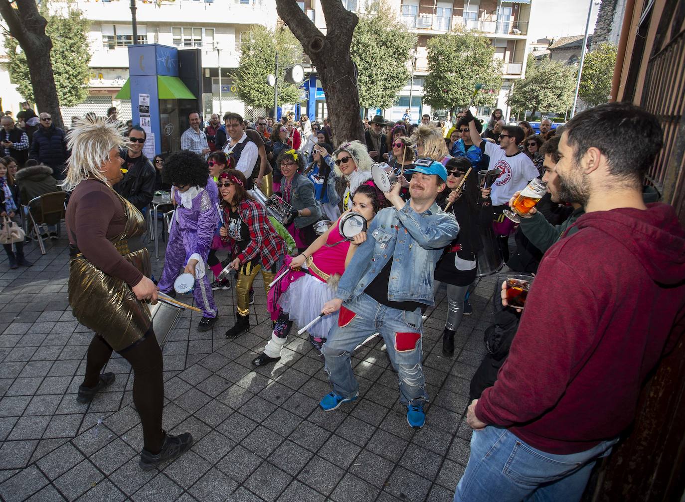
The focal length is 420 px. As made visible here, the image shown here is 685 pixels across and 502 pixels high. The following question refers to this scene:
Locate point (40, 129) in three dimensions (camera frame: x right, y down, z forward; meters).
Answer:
(-6.45, -2.60, 8.93)

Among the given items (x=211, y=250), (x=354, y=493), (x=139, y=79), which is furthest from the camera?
(x=139, y=79)

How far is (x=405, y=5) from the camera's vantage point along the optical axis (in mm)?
39438

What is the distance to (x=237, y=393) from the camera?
11.8 feet

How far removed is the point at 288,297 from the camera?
3.88 m

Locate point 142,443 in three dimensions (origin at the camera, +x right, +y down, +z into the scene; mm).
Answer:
(-1430, 1377, 2992)

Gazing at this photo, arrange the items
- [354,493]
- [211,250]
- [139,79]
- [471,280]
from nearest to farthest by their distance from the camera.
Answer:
[354,493]
[471,280]
[211,250]
[139,79]

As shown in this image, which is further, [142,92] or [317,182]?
[142,92]

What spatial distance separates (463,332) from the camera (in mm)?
4797

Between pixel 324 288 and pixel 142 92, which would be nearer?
pixel 324 288

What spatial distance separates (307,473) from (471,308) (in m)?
3.33

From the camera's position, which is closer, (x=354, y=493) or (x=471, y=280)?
(x=354, y=493)

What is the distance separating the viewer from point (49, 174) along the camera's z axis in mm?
7258

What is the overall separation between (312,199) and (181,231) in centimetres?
160

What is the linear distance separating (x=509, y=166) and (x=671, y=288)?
14.9 ft

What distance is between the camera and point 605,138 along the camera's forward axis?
1.38 meters

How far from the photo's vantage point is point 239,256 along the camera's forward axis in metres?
4.25

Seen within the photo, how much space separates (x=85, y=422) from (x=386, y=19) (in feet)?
104

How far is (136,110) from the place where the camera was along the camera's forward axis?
9883 mm

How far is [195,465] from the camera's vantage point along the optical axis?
9.25ft

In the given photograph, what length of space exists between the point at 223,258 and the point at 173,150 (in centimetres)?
540

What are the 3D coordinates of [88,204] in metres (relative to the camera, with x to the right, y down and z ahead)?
(-1.51, -0.27, 2.49)

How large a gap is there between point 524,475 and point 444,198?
327cm
